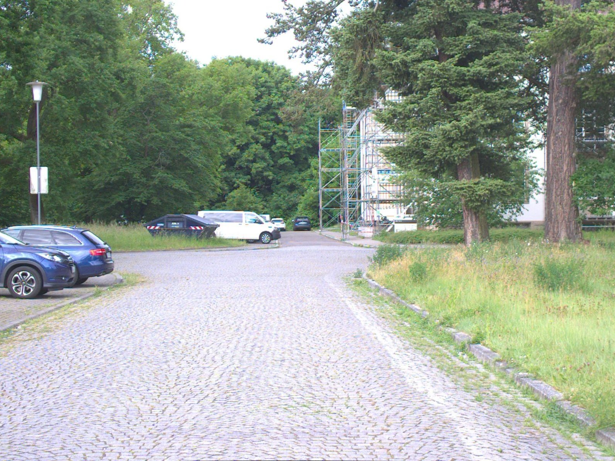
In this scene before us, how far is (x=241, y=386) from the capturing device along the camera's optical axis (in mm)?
12021

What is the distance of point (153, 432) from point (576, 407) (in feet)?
11.1

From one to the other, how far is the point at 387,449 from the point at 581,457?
1.30 meters

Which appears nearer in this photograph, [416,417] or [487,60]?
[416,417]

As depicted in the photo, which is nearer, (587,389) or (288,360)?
(587,389)

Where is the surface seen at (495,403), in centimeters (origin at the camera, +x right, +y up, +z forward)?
(161, -148, 1131)

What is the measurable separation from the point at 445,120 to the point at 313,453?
29.8 meters

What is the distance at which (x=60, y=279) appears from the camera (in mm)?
26100

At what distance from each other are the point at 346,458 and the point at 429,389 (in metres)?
3.69

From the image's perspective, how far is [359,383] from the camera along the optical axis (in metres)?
12.3

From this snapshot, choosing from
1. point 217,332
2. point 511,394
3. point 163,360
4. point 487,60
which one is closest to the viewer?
point 511,394

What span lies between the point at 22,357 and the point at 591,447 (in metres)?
7.90

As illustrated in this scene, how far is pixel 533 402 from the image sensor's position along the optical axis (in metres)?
11.4

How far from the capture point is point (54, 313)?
22.8 meters

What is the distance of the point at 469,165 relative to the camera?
37513 millimetres

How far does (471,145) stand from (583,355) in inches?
979

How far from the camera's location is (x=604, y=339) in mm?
14155

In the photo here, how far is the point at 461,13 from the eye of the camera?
121 ft

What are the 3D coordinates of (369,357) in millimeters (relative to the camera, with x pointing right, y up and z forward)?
(680, -1396, 14552)

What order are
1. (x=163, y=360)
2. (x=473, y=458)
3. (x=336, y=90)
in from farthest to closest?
(x=336, y=90) → (x=163, y=360) → (x=473, y=458)

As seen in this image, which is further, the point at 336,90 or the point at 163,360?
the point at 336,90

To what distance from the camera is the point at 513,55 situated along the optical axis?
125 feet

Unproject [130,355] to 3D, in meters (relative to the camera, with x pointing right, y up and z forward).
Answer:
(-1.98, -1.39, 14.73)
